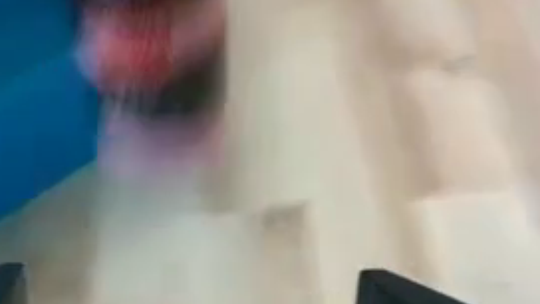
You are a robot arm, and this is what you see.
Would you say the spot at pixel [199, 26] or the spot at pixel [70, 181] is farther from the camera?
the spot at pixel [70, 181]
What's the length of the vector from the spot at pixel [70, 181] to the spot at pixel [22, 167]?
2.9cm
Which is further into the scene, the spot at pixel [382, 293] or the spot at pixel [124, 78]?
the spot at pixel [124, 78]
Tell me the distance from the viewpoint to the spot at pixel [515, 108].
30.9cm
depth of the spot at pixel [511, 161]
29.0cm
